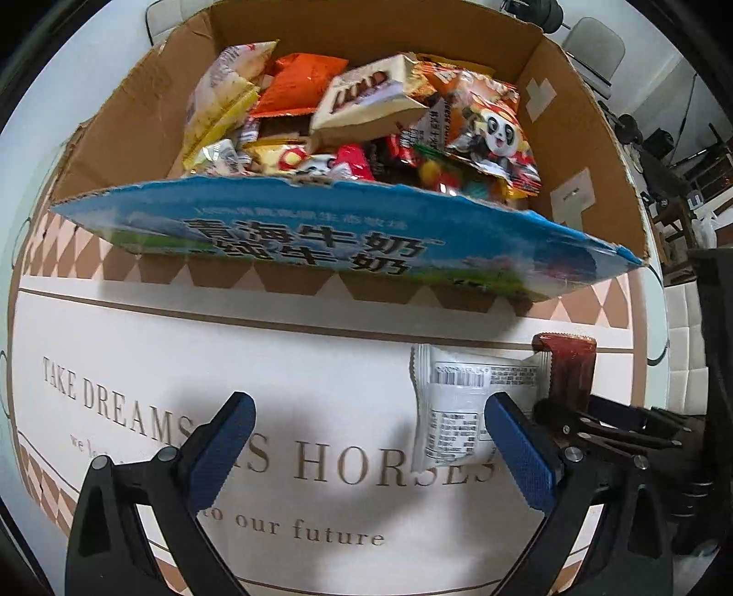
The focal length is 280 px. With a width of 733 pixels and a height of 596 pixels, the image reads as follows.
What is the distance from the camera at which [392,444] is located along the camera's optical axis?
0.554 feet

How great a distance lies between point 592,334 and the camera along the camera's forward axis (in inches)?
7.51

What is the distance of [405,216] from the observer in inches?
3.53

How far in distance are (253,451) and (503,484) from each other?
183 mm

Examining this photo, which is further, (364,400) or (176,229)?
(364,400)

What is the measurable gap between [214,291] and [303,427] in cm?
11.3

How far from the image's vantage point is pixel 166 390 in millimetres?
164

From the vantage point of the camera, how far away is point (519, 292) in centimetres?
17.3

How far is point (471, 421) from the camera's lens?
17.3 centimetres

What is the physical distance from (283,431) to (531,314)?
0.643 ft

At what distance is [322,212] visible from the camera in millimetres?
93

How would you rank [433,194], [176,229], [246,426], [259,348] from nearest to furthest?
[433,194]
[246,426]
[176,229]
[259,348]

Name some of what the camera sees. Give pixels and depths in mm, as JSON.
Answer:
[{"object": "white packet", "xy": [451, 407], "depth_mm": 175}, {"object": "open cardboard box", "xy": [366, 239], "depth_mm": 117}]

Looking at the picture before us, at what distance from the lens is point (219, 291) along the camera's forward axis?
17.9 centimetres

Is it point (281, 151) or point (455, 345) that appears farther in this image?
point (455, 345)

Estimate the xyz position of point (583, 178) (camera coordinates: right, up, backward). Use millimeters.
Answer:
(142, 88, -129)

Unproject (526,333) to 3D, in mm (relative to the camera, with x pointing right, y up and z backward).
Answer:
(118, -16, -186)

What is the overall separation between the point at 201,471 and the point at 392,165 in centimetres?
20.5
